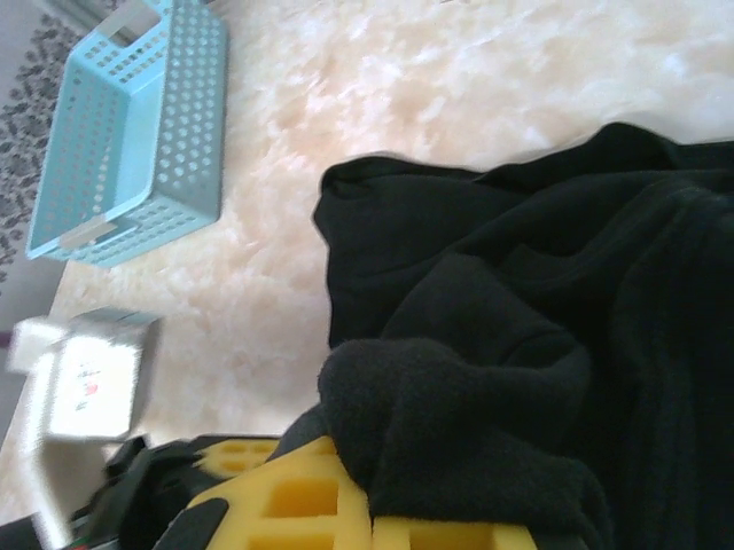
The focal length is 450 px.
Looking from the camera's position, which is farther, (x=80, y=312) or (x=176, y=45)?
(x=80, y=312)

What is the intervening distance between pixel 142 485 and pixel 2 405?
1.935 ft

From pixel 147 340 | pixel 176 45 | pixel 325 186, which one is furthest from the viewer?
pixel 176 45

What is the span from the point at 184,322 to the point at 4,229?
1.185 feet

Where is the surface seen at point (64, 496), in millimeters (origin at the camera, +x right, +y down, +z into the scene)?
(-108, 77, 159)

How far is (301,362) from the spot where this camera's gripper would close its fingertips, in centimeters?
26.3

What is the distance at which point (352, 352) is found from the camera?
0.249ft

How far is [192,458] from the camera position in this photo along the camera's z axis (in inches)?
7.26

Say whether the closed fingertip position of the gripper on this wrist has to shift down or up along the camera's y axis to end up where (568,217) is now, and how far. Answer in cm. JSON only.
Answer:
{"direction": "up", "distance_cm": 6.9}

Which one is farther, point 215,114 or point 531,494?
point 215,114

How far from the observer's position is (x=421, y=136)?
1.152 feet

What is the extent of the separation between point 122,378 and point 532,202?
21.6 centimetres

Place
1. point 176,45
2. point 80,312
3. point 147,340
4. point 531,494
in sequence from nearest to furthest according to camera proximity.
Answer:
point 531,494 → point 147,340 → point 176,45 → point 80,312

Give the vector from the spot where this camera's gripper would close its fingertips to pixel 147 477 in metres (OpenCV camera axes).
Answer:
(-0.084, 0.040, 0.077)

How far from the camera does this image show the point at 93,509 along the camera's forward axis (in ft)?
0.527

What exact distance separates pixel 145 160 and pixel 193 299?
0.226 m

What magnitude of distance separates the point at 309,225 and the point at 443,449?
1.099 ft

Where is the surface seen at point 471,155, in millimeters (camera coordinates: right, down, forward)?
(75, -89, 323)

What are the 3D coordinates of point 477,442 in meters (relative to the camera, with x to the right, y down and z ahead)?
(0.016, 0.024, 0.067)

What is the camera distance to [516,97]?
317mm

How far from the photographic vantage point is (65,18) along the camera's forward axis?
63.5 centimetres

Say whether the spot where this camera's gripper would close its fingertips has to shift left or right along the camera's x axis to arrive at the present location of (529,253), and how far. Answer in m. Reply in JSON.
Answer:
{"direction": "right", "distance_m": 0.087}

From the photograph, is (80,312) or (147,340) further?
(80,312)

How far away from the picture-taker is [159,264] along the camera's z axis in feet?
1.587

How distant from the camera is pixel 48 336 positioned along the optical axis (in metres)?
0.152

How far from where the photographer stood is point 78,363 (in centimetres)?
14.8
